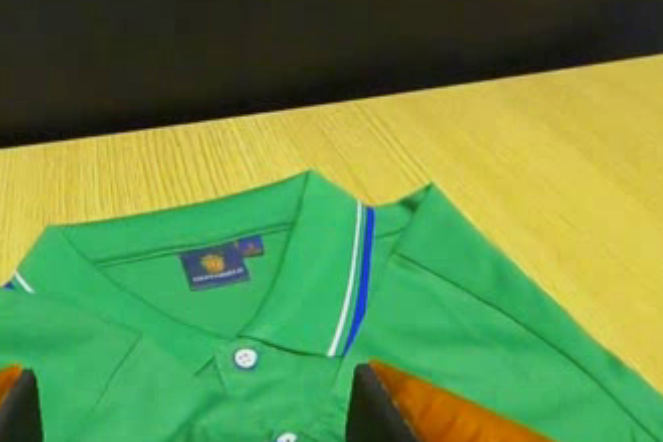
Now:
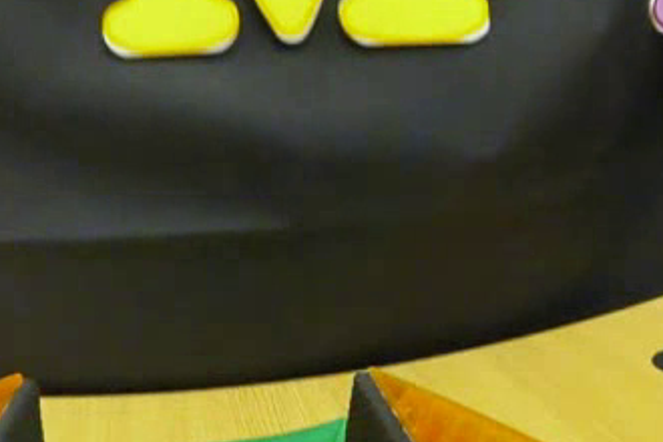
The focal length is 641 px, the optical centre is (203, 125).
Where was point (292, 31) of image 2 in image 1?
out of view
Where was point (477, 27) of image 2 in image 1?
out of view
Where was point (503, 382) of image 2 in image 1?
[533, 131]
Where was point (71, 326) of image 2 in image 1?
out of view
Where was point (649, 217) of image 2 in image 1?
out of view
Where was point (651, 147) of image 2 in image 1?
out of view
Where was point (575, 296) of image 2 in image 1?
[601, 30]
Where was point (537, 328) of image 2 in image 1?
[555, 68]
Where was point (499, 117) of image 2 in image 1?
out of view
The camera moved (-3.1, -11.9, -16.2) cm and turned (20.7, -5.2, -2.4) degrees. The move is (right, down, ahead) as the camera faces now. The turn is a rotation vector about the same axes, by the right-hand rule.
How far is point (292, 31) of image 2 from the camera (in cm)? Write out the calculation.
In image 1: out of view, so can't triangulate
Estimated depth ≈ 50.7 cm
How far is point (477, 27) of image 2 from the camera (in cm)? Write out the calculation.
In image 1: out of view, so can't triangulate
Estimated depth ≈ 51.7 cm
